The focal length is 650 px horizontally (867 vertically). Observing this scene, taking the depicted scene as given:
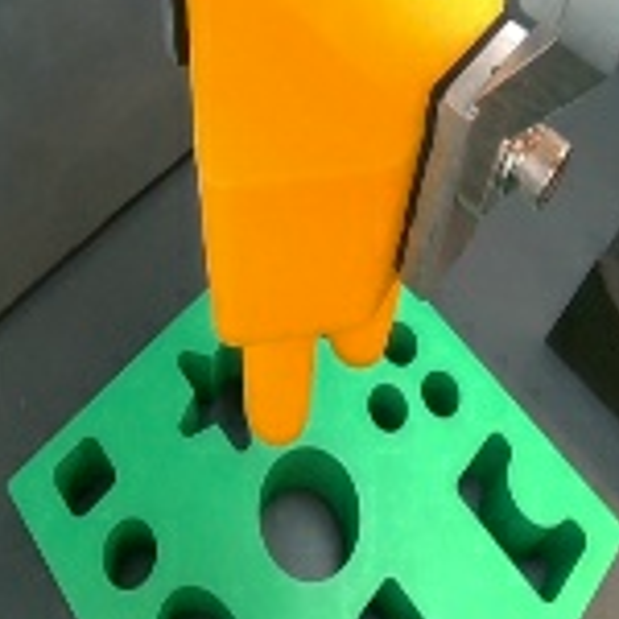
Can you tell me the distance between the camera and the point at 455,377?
372 millimetres

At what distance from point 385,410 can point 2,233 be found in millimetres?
253

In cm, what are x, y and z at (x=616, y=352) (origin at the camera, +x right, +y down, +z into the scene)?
(18.5, 1.9, 40.4)

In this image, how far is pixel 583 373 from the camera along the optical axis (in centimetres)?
43.3

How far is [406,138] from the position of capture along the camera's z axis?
11.4 centimetres

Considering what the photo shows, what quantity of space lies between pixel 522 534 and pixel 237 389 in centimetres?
17.4

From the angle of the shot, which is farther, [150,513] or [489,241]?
[489,241]

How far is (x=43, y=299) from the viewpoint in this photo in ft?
1.370

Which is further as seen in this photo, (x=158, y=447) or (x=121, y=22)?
(x=121, y=22)

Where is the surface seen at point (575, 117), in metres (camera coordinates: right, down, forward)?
(0.216, -0.117, 0.533)

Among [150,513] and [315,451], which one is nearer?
[150,513]

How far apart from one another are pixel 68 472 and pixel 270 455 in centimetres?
10.8

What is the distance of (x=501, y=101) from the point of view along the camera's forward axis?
104 millimetres

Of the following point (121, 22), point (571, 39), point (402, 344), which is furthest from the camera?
point (121, 22)

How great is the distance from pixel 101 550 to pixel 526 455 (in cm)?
22.4

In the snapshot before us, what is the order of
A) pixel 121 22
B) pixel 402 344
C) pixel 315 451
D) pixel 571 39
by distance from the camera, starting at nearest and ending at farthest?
1. pixel 571 39
2. pixel 315 451
3. pixel 402 344
4. pixel 121 22

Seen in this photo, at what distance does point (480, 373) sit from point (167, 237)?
21.8cm

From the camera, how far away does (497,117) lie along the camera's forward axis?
10.6 centimetres

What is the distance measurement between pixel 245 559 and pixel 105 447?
8.5cm

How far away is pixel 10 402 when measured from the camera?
15.25 inches

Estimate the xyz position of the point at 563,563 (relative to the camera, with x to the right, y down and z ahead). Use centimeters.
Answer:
(13.6, 10.2, 36.2)

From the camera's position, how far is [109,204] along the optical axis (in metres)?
0.438

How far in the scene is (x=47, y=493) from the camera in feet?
1.054
